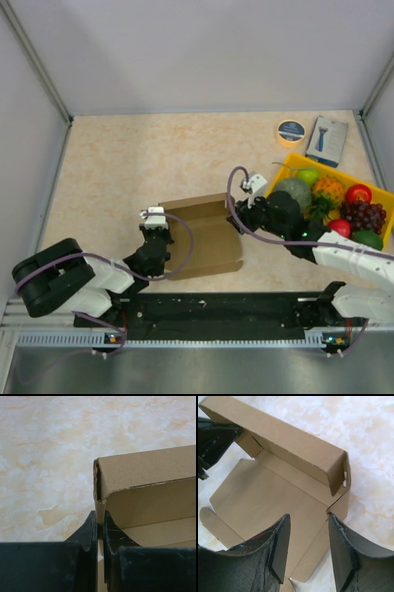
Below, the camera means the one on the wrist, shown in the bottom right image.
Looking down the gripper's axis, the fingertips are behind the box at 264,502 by 10 cm.
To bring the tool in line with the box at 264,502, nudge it left.
